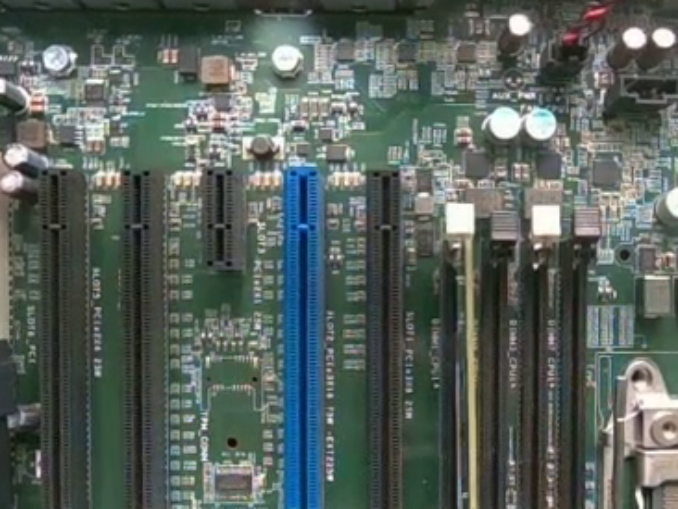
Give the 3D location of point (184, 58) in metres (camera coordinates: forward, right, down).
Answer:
(0.197, -0.039, -0.050)

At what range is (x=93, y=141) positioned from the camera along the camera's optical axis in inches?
7.81

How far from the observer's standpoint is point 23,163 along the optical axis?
7.46 inches

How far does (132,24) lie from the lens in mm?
201

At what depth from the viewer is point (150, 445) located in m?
0.187

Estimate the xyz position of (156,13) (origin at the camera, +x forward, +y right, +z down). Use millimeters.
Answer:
(200, -47, -62)

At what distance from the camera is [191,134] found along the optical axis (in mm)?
198

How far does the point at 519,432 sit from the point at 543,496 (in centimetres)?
1.8

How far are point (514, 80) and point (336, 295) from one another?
7.3cm

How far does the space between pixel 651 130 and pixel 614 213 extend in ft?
0.080

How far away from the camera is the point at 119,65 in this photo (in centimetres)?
20.0

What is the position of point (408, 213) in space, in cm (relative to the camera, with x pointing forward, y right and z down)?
(19.1, 1.8, -1.0)

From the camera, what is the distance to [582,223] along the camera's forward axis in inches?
6.66

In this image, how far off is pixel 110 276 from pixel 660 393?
14.7 centimetres

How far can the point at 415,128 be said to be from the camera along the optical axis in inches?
7.59

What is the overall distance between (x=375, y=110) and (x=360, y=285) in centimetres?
4.6

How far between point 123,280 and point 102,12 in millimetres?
70

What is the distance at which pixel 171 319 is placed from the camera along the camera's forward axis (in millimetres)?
195
